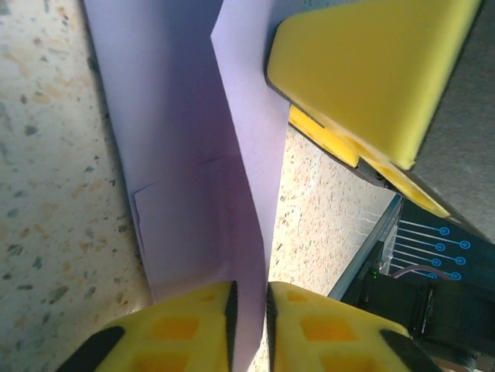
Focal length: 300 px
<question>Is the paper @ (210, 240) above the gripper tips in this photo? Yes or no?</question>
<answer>Yes.</answer>
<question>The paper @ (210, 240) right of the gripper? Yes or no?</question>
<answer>No.</answer>
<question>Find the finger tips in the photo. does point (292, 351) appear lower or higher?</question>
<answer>Lower.</answer>
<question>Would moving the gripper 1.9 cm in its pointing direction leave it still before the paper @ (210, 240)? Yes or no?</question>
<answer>No.</answer>
